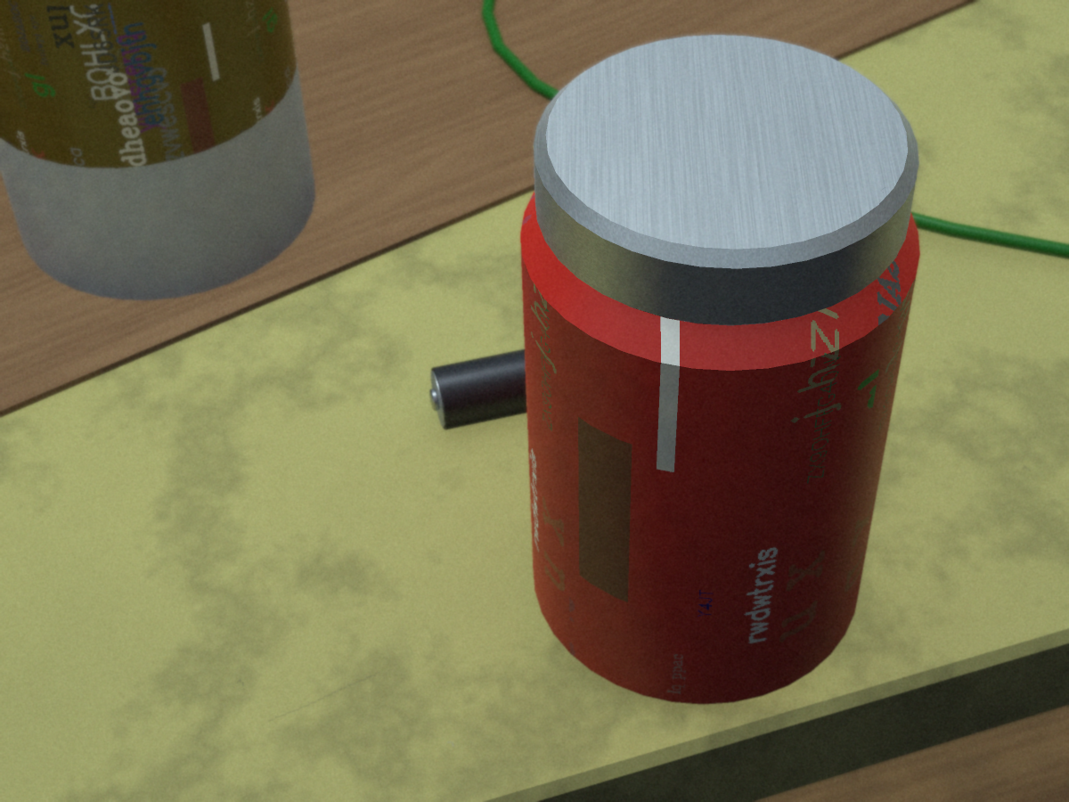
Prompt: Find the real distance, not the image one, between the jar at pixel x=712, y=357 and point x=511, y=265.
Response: 168 mm

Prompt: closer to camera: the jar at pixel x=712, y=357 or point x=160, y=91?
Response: the jar at pixel x=712, y=357

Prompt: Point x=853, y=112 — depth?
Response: 265 mm

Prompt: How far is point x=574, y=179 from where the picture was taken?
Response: 254 mm

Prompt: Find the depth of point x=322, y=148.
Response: 449 mm

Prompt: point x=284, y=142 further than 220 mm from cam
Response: yes

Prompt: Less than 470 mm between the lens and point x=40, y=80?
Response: yes

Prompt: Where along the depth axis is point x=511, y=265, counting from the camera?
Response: 415 mm

